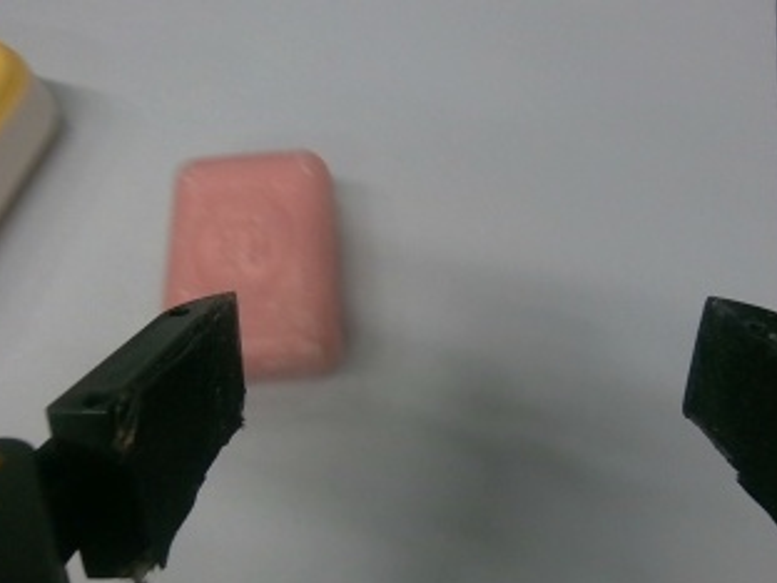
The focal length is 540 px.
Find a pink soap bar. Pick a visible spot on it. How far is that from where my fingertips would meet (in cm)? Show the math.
Where the fingertips would meet: at (452, 330), depth: about 11.2 cm
Pink soap bar: at (255, 237), depth: about 17.0 cm
Forward = object depth - fingertip depth = 17.0 - 11.2 = 5.8 cm
Right of the fingertips: about -5.8 cm
Down from the fingertips: about -2.6 cm
Total distance = sqrt(forward^2 + right^2 + down^2) = sqrt(5.8^2 + (-5.8)^2 + (-2.6)^2) = 8.6 cm
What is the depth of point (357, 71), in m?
0.242
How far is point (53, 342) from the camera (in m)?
0.188
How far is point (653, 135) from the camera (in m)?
0.226
